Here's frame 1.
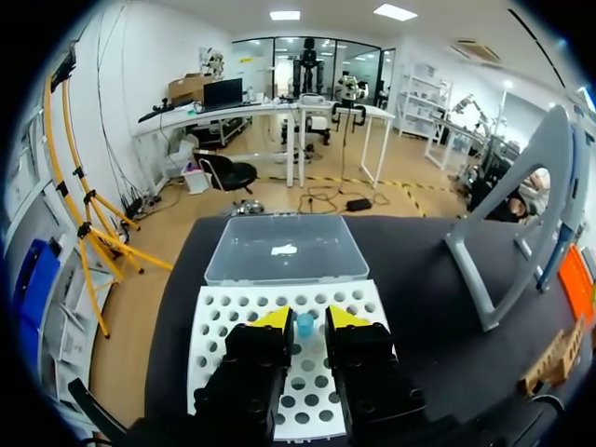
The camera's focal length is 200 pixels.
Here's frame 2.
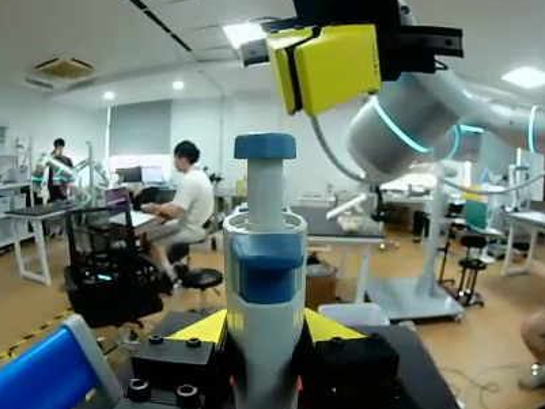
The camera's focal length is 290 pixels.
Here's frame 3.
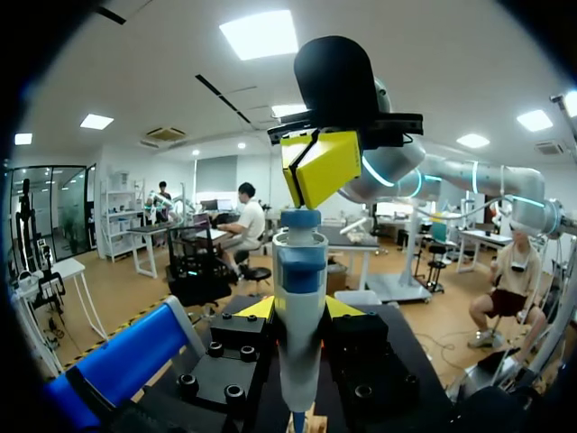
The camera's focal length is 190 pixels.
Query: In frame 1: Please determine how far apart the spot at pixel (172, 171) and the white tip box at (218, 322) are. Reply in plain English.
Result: Measured point to point, the spot at pixel (172, 171) and the white tip box at (218, 322) are 2.4 meters apart.
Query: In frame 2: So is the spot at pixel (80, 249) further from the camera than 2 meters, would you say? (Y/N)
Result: N.
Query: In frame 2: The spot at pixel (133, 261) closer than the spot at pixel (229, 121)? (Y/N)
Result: Y.
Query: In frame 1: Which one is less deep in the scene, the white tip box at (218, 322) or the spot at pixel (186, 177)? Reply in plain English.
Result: Out of the white tip box at (218, 322) and the spot at pixel (186, 177), closest to the camera is the white tip box at (218, 322).
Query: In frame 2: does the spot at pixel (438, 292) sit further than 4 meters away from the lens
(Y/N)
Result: N.
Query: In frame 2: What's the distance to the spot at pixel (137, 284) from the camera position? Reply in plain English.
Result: Seen from the camera, the spot at pixel (137, 284) lies at a depth of 1.5 meters.
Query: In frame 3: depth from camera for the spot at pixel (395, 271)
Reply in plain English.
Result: Looking through the camera, the spot at pixel (395, 271) is about 3.0 meters away.
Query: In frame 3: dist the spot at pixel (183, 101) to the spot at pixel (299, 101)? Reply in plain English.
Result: Between the spot at pixel (183, 101) and the spot at pixel (299, 101), the distance is 1.7 meters.
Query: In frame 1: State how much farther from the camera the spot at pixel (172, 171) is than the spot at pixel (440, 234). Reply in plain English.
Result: Subtracting the depth of the spot at pixel (440, 234) from that of the spot at pixel (172, 171) gives 1.5 meters.
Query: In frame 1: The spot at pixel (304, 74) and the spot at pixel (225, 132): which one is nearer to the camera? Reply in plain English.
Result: Of the spot at pixel (304, 74) and the spot at pixel (225, 132), nearest the camera position is the spot at pixel (304, 74).
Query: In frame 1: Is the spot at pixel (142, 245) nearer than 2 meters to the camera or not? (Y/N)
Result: Y.
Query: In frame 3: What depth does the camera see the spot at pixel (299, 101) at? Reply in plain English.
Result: The spot at pixel (299, 101) lies at roughly 2.4 meters from the camera.
